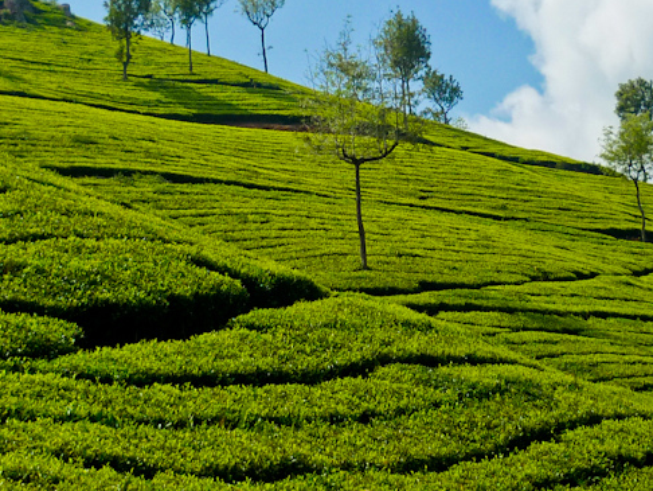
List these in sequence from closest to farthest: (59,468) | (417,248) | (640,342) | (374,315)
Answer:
(59,468), (374,315), (640,342), (417,248)

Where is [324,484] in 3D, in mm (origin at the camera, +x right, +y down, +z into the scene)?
(20, 4275, 12871)

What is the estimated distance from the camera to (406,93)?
46023 millimetres

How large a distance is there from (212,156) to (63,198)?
33011 mm

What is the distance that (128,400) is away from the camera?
47.3 ft

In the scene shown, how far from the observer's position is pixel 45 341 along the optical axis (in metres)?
16.1

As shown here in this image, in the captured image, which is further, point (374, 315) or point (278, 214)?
point (278, 214)

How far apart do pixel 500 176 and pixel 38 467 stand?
69053 mm

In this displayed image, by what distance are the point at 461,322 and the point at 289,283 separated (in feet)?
33.7

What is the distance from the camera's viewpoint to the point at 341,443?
565 inches

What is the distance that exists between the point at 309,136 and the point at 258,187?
1080cm

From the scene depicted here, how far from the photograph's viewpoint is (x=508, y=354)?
21.8 metres

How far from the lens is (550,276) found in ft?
140

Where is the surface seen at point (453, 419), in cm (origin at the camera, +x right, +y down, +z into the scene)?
(298, 398, 1612)

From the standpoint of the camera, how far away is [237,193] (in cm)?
4737

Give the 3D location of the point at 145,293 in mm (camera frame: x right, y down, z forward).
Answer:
(-4583, 1211, 18787)

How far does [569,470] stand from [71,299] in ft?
40.1

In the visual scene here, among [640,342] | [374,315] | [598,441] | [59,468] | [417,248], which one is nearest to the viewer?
[59,468]

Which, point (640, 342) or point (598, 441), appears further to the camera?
point (640, 342)

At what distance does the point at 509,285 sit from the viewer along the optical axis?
3860 cm

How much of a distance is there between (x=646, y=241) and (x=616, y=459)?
54.6 metres

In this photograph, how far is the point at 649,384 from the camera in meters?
26.5

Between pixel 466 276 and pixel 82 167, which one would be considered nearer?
pixel 466 276
